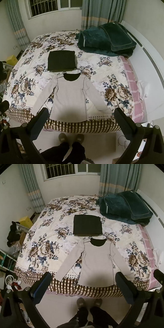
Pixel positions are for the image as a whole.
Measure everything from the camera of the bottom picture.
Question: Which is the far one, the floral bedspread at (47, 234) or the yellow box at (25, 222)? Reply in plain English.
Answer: Depth comparison of the floral bedspread at (47, 234) and the yellow box at (25, 222): the farther is the yellow box.

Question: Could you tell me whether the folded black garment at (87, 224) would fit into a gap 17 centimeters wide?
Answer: no

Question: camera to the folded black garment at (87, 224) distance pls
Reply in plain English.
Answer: From the viewpoint of this photo, the folded black garment at (87, 224) is 80.2 centimeters away.

